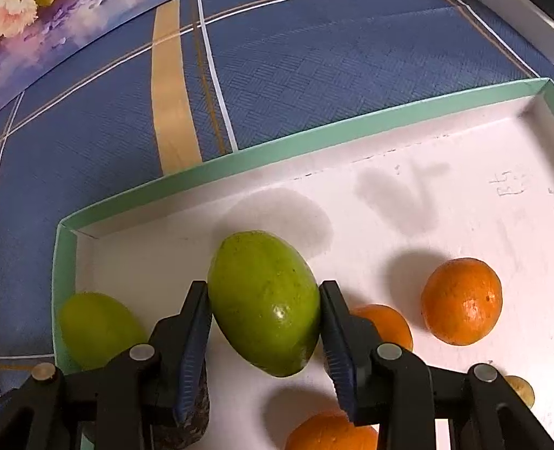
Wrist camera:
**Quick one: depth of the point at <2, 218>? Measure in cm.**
21.2 centimetres

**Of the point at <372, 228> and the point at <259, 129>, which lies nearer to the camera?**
The point at <372, 228>

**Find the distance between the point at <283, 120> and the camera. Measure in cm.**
17.4 centimetres

